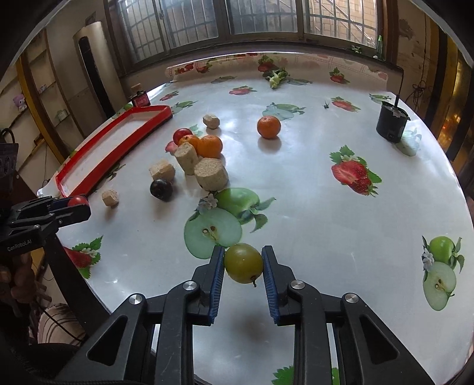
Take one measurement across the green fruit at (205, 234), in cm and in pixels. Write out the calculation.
Actual span ≈ 5.7 cm
Edges: (186, 245), (235, 218)
Apparent span = √((235 - 186)² + (245 - 218)²) = 56 px
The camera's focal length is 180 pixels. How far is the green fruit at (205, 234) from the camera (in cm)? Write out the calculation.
Distance = focal length × actual span / apparent span = 180 × 5.7 / 56 = 18.3 cm
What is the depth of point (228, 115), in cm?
32.6
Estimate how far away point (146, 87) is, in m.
1.516
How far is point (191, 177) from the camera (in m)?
0.229
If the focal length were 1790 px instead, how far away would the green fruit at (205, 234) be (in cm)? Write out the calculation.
Distance = focal length × actual span / apparent span = 1790 × 5.7 / 56 = 182.2 cm
